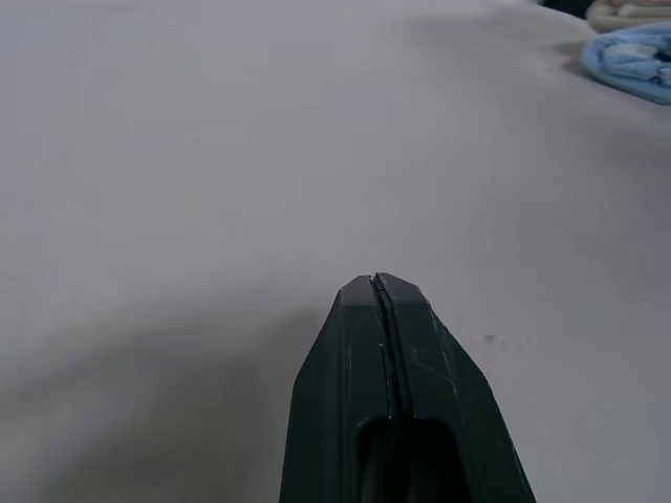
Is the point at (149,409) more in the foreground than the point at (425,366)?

No

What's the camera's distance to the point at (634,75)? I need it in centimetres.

Roughly 32.4 cm.

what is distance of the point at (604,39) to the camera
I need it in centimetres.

Close to 32.9 cm.

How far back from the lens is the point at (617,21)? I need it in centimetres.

37.5 cm from the camera.

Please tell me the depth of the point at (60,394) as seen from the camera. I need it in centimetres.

It's about 10.4 cm away.

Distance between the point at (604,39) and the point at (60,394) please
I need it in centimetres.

I get 42.0 cm.

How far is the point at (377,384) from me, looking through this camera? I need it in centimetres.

The point at (377,384) sits about 6.2 cm away.

